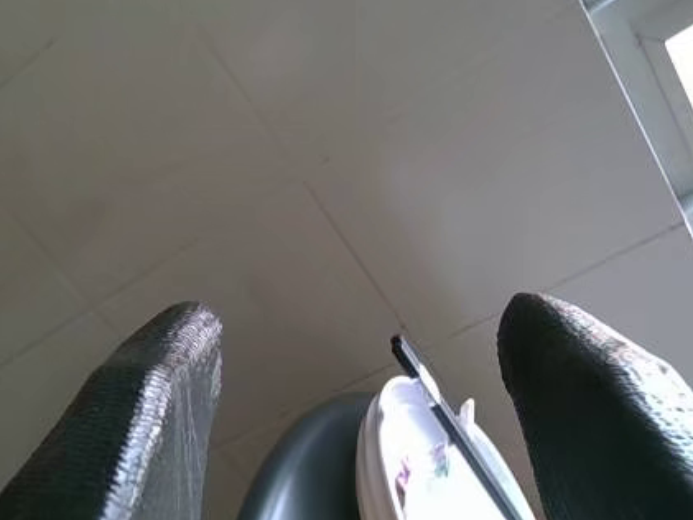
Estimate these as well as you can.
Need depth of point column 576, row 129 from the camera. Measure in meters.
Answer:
0.518 m
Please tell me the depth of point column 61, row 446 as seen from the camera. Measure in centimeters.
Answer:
6.2 cm
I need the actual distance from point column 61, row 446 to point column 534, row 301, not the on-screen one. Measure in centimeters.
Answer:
6.7 cm
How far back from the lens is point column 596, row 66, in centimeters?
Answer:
49.6 cm
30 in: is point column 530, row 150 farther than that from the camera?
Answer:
No
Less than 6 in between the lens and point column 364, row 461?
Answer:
No
